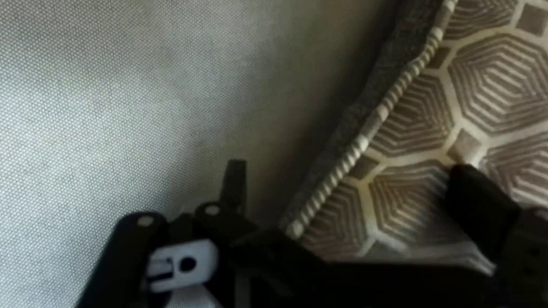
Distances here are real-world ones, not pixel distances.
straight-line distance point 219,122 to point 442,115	11.4 cm
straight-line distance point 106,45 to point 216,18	6.0 cm
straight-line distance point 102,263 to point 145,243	1.1 cm
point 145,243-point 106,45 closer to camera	Point 145,243
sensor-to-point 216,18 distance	20.6 cm
